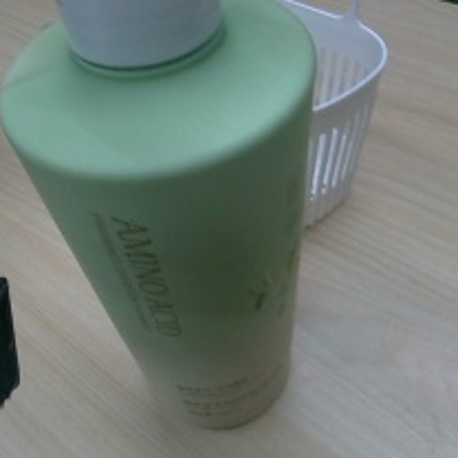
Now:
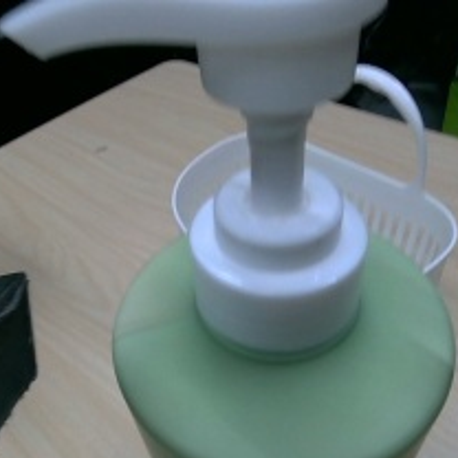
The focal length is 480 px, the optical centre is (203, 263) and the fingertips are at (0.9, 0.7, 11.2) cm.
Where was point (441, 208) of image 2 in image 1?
[373, 34]
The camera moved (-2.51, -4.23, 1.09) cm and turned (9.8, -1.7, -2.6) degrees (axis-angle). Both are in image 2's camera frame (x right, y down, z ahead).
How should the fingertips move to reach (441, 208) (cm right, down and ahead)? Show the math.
Same point in image 1: (373, 34)
Lens distortion: small
Without the rotation = (373, 34) rotated by (-9.8, 1.7, 2.6) degrees = (386, 134)
Disparity in y = 134 - 208 = -74 px
Pixels from centre = 134 - 263 = -129 px
Depth = (focal length · move down - pixels from centre · move ahead) / disparity = (480 · (-4.23) - (-129) · 1.09) / (-74) = (-2030.4 - (-140.61)) / (-74) = -1889.79 / (-74) = 25.5 cm
Right of the camera = (x - centre x) · depth / focal length = (441 - 203) · 25.5 / 480 = 12.6 cm
Down from the camera = (y - centre y) · depth / focal length = (208 - 263) · 25.5 / 480 = -2.9 cm
Offset = (right, down, depth) - fingertips = (12.6, -2.9, 25.5) - (0.9, 0.7, 11.2) = (11.7, -3.6, 14.3) cm
Between the fingers? no
